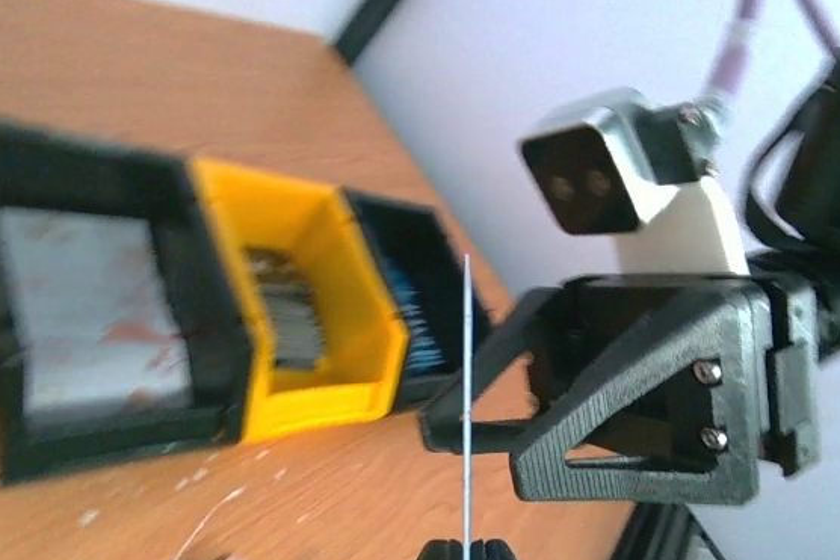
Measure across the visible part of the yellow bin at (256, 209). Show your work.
Real size ≈ 18.4 cm
Edges: (284, 175), (333, 424)
Size in pixels = √((333 − 284)² + (424 − 175)²) = 254 px
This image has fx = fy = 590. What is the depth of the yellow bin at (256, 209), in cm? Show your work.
Distance from the camera = focal length × real size ÷ size in pixels = 590 × 18.4 ÷ 254 = 42.7 cm
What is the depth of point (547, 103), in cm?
70.8
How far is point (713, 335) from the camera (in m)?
0.166
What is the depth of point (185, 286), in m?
0.368
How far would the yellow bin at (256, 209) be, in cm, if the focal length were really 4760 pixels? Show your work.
Distance from the camera = focal length × real size ÷ size in pixels = 4760 × 18.4 ÷ 254 = 344.8 cm
